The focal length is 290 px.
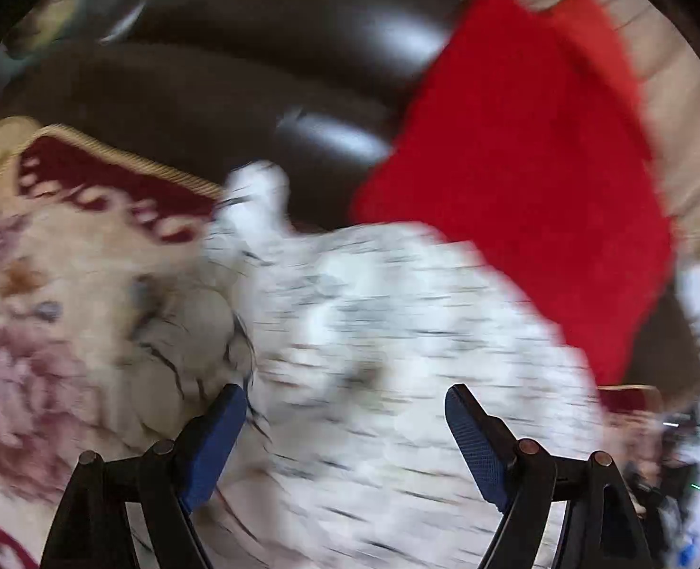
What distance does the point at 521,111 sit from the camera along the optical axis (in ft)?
1.009

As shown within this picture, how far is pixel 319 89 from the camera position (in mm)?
292

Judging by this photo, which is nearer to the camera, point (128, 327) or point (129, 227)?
point (128, 327)

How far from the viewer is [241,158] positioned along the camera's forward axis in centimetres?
29.1

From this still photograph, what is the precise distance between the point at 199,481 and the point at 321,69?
407mm

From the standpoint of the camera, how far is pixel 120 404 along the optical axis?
13.2cm

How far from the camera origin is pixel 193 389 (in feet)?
0.536

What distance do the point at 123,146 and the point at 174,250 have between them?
0.213 meters

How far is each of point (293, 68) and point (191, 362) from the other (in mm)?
348

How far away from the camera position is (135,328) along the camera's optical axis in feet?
0.545

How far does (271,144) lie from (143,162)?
161 millimetres

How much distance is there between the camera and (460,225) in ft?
1.082

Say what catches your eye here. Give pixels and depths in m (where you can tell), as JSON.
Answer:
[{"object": "red cushion", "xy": [524, 172], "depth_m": 0.323}, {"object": "floral blanket", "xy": [55, 286]}, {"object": "white crackle-patterned garment", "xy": [391, 342]}]

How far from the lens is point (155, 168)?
26.7 centimetres

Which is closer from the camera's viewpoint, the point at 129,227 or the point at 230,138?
the point at 129,227

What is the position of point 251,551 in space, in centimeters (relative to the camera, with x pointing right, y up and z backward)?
(-5.9, -15.9, -11.1)

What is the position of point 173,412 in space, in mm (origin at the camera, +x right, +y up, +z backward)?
(-113, -79, -148)

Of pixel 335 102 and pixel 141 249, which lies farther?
pixel 335 102
